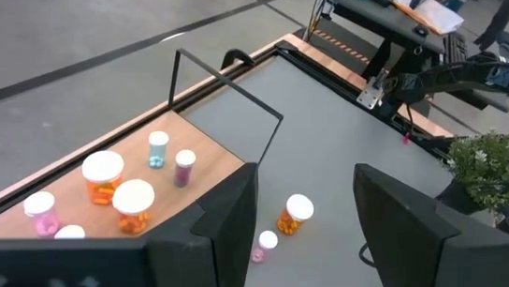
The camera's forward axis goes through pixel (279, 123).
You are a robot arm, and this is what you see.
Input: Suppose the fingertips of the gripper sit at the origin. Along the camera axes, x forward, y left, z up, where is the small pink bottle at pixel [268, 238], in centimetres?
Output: (31.6, 2.6, -14.3)
